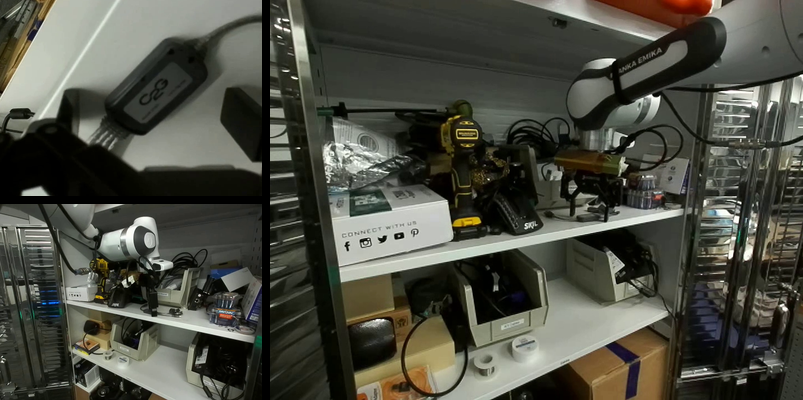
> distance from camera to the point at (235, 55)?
0.164m
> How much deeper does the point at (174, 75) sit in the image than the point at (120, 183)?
0.074m
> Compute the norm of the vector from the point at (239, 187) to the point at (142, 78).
0.079m
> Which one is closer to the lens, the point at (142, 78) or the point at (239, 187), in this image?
The point at (239, 187)
